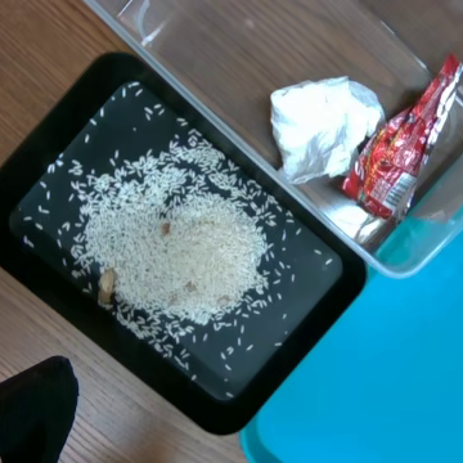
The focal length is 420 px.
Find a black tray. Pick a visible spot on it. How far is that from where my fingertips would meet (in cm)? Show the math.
Where the fingertips would meet: at (274, 381), depth ~ 9.5 cm
Black tray: at (220, 399), depth ~ 36.5 cm
Forward = object depth - fingertip depth = 36.5 - 9.5 = 27.0 cm
Right of the fingertips ~ -5.0 cm
Down from the fingertips ~ 11.2 cm
Distance = sqrt(forward**2 + right**2 + down**2) = sqrt(27.0**2 + (-5.0)**2 + 11.2**2) = 29.7 cm
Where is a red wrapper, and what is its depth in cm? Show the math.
Position in the image: (381, 180)
Opposite edges: (367, 210), (455, 58)
Size in pixels = sqrt((455 - 367)**2 + (210 - 58)**2) = 176 px
Physical size ~ 13.4 cm
Distance = focal length * physical size / size in pixels = 420 * 13.4 / 176 = 32.0 cm
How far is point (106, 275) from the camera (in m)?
0.353
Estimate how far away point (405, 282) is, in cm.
37.2
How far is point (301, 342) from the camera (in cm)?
35.7
